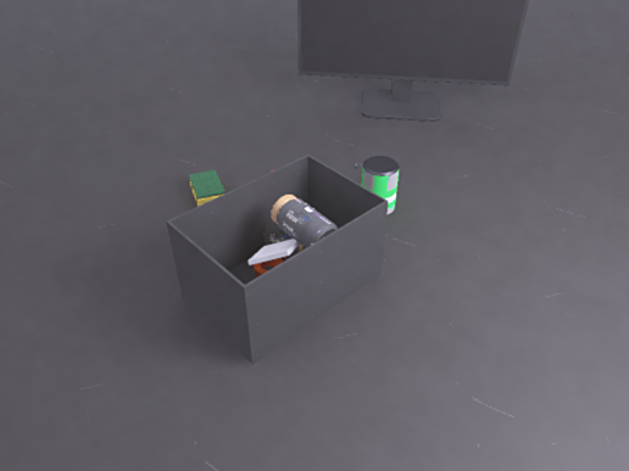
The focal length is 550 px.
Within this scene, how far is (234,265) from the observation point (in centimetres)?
103.7

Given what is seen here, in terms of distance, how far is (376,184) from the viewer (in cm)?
111.1

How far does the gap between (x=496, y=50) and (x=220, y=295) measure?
1030 millimetres

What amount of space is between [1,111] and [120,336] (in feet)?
3.070

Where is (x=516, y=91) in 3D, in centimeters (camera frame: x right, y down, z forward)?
(60.9, -43.4, 164.2)

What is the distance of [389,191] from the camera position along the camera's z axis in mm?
1125

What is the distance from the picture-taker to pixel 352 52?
147.4cm

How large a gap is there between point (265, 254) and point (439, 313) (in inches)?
12.52

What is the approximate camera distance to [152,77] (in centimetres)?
169.4

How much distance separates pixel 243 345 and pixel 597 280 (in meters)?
0.665

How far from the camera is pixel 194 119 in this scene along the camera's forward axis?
1.489 metres

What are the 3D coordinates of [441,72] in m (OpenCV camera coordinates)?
(0.345, -0.443, 1.483)

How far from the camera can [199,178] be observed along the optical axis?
121.9 cm

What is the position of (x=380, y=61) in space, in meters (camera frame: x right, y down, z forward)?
(0.179, -0.470, 1.481)

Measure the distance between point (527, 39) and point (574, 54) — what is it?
0.606 feet

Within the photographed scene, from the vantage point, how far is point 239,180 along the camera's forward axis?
1.268m

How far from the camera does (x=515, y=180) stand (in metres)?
1.274
